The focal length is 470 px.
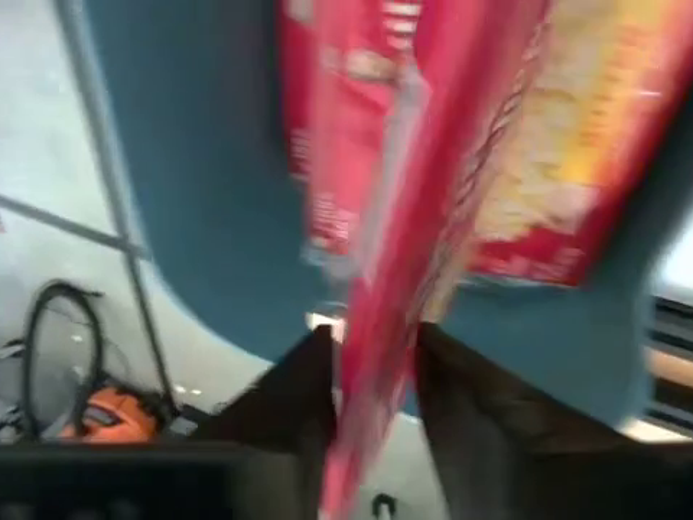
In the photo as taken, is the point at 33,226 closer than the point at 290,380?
No

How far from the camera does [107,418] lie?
6.904ft

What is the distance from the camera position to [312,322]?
0.191 meters

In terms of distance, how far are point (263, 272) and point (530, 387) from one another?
5.57 inches

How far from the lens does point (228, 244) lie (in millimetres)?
194

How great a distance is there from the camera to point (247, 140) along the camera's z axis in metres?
0.202

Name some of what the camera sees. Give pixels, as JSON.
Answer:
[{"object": "held bag", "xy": [371, 289]}]

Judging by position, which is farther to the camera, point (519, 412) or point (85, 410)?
point (85, 410)

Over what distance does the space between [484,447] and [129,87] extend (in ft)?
0.469

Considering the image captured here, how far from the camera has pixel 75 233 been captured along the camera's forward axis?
1811 mm

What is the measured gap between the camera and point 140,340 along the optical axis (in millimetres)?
2016

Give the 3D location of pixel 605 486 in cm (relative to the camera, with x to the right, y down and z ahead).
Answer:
(2.4, 2.1, 4.3)

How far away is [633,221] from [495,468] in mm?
148

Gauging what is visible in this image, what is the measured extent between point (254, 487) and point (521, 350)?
0.150 meters

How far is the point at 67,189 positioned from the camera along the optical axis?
1692mm

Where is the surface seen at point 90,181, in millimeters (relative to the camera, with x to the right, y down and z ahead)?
(-894, -275, 1614)

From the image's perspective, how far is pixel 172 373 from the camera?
80.87 inches

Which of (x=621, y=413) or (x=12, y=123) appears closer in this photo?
(x=621, y=413)
